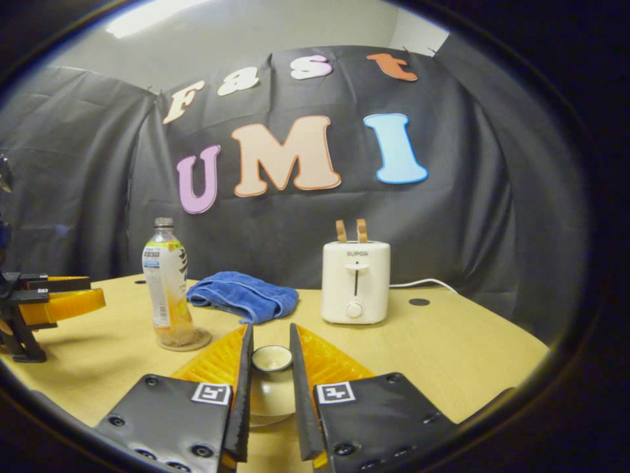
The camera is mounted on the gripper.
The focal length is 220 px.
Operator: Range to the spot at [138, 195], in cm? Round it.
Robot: Approximately 80 cm.
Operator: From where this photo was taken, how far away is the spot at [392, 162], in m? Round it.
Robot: It's roughly 0.64 m from the lens.
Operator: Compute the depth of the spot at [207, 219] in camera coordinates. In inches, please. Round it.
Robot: About 30 in.
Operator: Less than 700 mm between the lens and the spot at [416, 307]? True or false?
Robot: true
